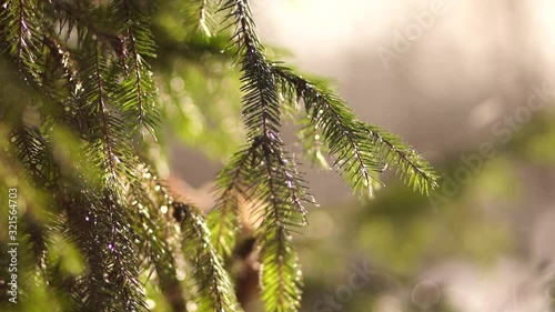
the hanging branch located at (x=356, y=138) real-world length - 14.6 cm
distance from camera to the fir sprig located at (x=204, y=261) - 79.8 cm
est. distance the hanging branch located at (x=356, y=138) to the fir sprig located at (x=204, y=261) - 15.9 cm
